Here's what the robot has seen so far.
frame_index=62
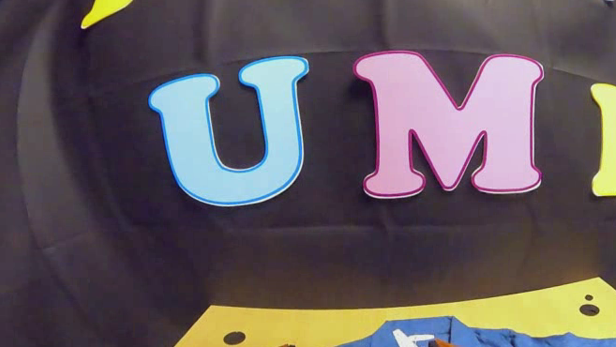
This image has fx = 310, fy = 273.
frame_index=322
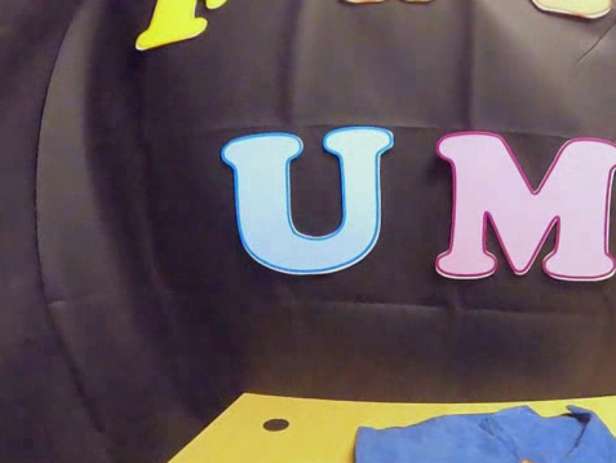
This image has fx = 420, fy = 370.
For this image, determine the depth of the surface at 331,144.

77.9 cm

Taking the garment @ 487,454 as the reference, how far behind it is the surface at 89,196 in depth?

41.1 cm

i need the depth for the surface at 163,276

90.9 cm

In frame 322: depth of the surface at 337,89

76.4 cm

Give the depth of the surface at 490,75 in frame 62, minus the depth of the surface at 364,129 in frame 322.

-34.8 cm

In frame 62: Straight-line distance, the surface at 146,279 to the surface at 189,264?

17.8 cm

